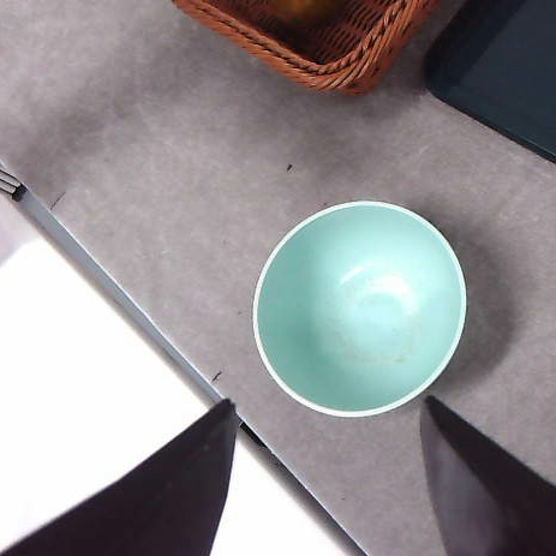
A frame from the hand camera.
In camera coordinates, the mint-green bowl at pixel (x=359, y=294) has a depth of 35.3 centimeters.
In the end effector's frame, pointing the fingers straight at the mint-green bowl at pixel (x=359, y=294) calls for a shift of 2.2 centimeters right and 6.1 centimeters down.
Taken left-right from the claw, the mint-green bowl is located 2.2 centimeters right.
